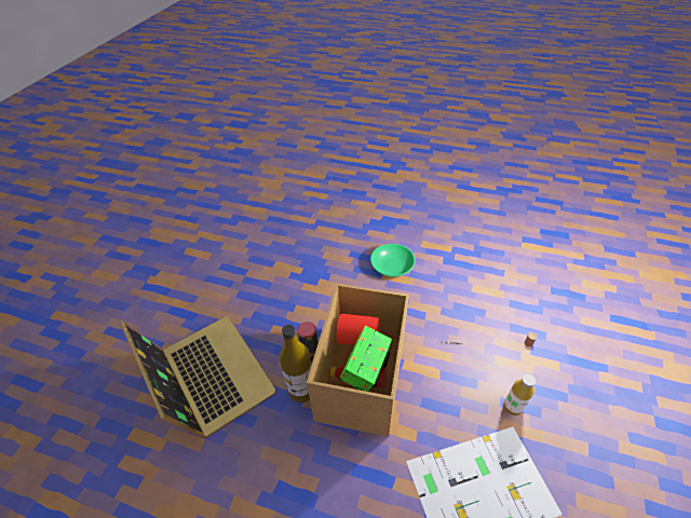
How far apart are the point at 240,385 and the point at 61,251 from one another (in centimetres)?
95.1

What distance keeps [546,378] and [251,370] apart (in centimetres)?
84.0

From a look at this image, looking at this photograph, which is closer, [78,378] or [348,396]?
[348,396]

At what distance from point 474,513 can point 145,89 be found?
2649 millimetres

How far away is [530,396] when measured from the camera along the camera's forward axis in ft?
3.49

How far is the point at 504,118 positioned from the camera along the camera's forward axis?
7.144 ft

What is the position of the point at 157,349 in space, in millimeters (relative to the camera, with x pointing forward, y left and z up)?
(1241, 545, -261)

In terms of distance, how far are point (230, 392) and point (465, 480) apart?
2.139ft

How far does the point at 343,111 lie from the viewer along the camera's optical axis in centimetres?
226.9

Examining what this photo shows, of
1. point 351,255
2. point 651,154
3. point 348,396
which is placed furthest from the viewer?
point 651,154

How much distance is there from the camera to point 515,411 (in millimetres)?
1124

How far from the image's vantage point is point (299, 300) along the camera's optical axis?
1422 mm

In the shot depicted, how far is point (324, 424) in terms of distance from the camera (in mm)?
1137

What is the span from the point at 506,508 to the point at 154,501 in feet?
2.72

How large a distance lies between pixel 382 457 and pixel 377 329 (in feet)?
1.04

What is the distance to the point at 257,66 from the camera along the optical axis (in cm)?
268.9

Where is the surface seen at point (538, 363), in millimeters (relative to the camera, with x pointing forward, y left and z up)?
(1242, -558, -301)

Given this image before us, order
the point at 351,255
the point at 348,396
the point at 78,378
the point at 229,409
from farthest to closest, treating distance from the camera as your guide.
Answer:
the point at 351,255 > the point at 78,378 > the point at 229,409 > the point at 348,396

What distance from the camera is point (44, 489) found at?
1049 millimetres

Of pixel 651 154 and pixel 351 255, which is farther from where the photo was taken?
pixel 651 154

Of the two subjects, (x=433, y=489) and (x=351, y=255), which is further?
(x=351, y=255)

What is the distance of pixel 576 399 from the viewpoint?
3.819ft

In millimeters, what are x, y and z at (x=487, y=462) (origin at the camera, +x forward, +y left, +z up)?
(1062, -351, -503)
